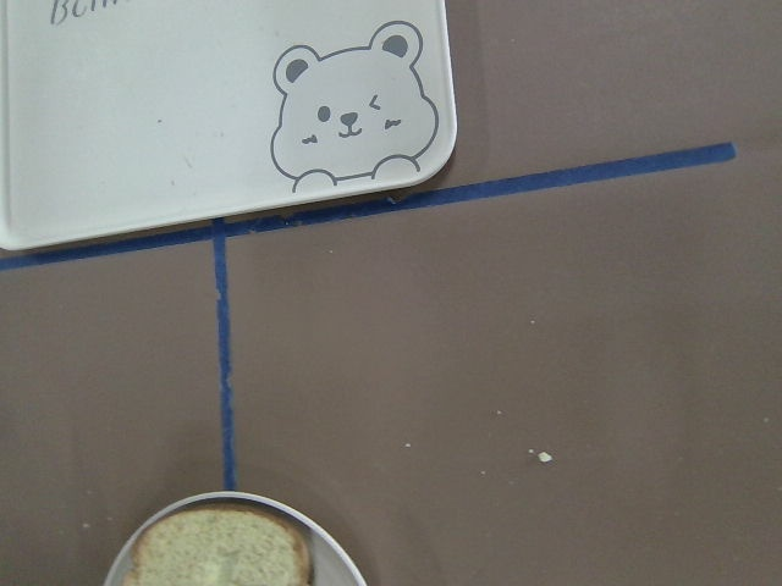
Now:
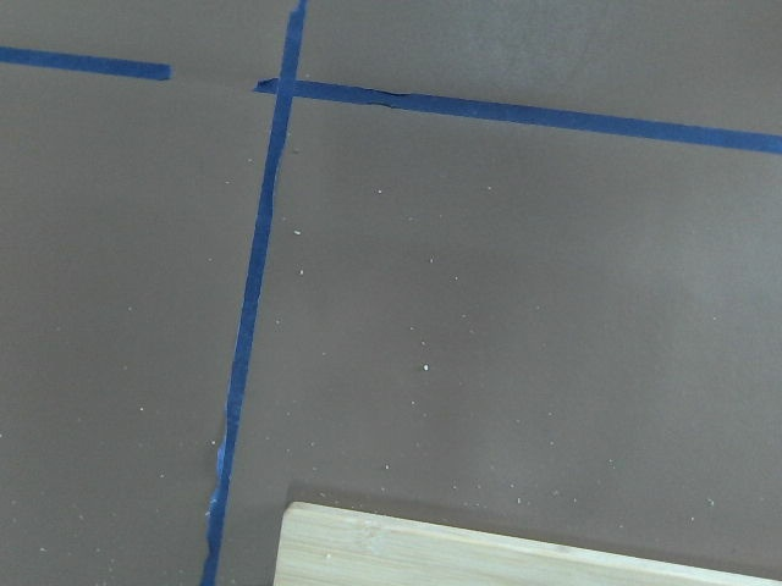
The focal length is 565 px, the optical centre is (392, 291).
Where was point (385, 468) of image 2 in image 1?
out of view
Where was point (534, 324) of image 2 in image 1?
out of view
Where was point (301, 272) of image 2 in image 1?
out of view
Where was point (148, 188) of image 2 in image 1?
[739, 277]
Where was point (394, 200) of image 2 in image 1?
out of view
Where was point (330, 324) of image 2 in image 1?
out of view
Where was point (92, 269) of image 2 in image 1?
[695, 379]
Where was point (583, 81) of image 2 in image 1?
out of view
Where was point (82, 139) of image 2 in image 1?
[642, 244]
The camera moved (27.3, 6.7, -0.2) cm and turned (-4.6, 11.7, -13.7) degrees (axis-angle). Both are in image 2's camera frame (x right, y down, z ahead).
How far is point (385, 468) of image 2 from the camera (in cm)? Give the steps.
In image 1: out of view, so can't triangulate
Depth ≈ 33.0 cm
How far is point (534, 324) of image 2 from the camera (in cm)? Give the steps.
In image 1: out of view, so can't triangulate
Depth ≈ 32.5 cm
